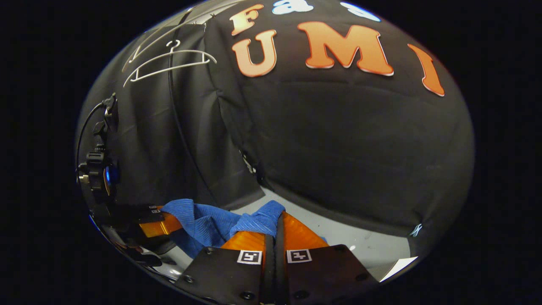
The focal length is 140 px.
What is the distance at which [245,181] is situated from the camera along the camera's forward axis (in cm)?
92.4

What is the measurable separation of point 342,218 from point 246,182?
736 mm

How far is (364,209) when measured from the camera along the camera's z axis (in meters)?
0.625

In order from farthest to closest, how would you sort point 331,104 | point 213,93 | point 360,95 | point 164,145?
point 213,93 → point 164,145 → point 331,104 → point 360,95

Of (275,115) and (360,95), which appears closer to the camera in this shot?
(360,95)

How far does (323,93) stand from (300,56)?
229 mm

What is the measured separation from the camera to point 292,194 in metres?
0.912

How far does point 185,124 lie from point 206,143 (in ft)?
0.687

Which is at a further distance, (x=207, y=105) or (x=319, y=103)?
(x=207, y=105)

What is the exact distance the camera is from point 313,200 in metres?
0.835

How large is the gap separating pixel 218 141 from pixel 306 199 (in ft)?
2.475

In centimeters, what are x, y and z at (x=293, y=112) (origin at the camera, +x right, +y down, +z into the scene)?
(9.8, -24.1, 62.7)

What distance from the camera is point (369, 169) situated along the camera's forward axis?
0.521 metres

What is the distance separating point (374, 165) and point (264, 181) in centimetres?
76.9

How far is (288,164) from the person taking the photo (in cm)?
80.9

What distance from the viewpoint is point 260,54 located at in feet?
1.746

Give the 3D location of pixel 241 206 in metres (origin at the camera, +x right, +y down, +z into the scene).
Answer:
(-0.229, 0.424, 0.903)

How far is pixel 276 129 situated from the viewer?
736 millimetres

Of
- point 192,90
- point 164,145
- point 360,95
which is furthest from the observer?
point 192,90

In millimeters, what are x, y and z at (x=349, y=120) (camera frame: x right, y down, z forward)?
(322, -167, 489)

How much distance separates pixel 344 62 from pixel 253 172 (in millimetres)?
945

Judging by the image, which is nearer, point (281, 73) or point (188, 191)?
point (281, 73)

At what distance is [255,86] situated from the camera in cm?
67.1
